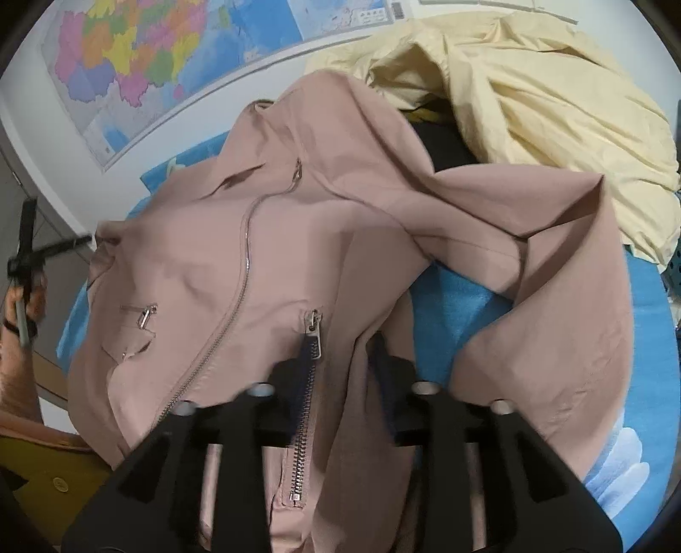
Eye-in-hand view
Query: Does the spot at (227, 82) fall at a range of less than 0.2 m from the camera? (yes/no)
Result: No
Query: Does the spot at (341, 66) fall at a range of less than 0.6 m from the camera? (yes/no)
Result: Yes
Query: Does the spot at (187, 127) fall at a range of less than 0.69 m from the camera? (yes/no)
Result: Yes
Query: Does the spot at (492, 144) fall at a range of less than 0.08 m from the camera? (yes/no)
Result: No
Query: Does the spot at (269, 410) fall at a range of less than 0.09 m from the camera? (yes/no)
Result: Yes
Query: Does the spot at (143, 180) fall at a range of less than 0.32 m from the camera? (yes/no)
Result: No
